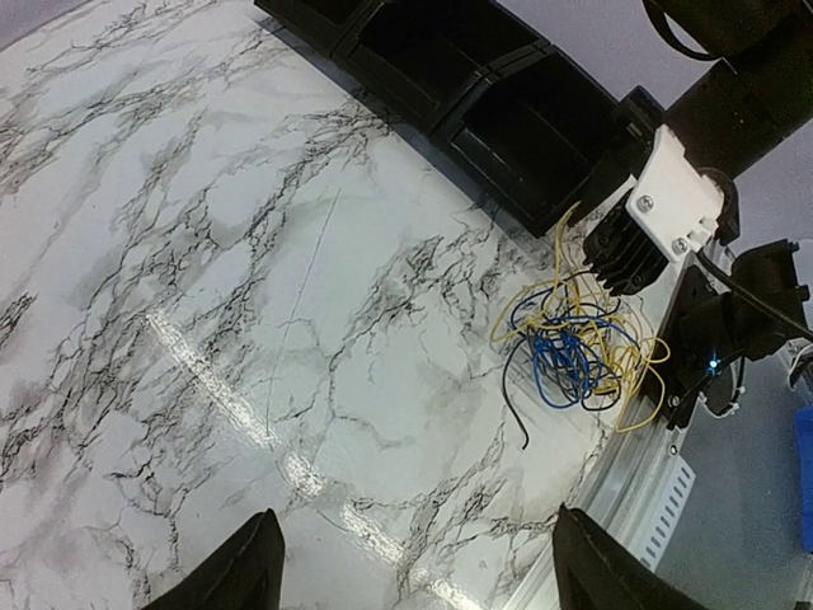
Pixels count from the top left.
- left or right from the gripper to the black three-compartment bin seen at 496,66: right
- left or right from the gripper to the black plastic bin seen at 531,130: right
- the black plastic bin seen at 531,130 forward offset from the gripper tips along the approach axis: 15.5 inches
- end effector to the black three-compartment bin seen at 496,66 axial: 12.0 inches
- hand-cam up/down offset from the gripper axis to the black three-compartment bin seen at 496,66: 5.6 inches up
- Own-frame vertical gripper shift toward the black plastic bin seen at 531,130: up
